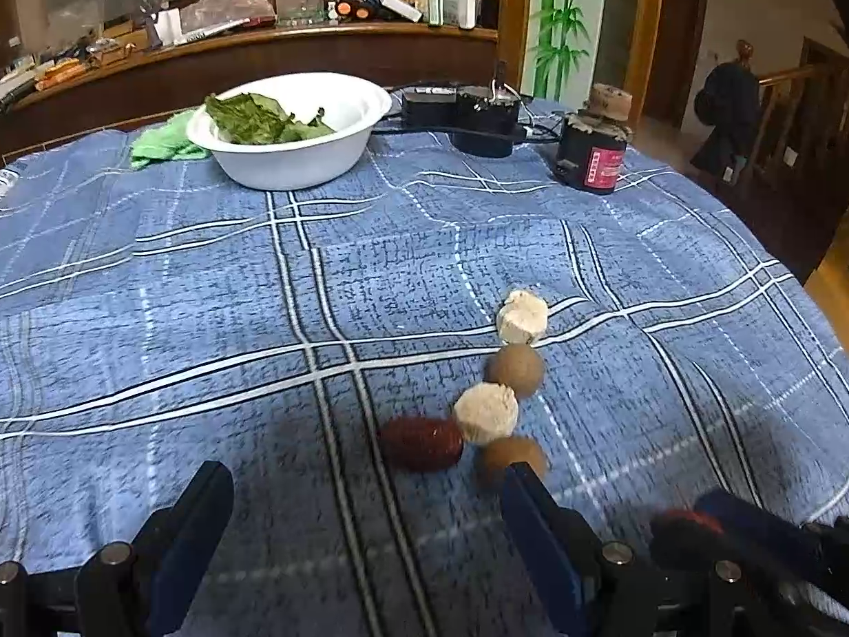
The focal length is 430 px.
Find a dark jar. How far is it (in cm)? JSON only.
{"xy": [591, 153], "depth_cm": 26.0}
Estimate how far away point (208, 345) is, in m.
0.167
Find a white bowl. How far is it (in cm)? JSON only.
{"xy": [295, 160], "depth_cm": 23.7}
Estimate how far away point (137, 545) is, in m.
0.072
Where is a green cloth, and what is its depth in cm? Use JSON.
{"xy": [161, 142], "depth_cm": 32.6}
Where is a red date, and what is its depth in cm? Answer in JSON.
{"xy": [421, 442], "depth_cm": 13.4}
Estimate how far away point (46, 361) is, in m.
0.157
